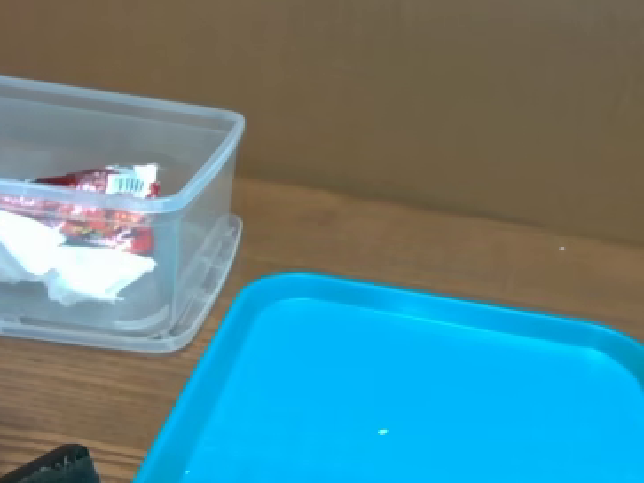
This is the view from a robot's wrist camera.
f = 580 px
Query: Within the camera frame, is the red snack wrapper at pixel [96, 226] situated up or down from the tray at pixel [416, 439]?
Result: up
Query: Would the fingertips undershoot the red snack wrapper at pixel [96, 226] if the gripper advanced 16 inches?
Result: No
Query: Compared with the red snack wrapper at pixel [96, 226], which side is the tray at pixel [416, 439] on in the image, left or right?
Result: right
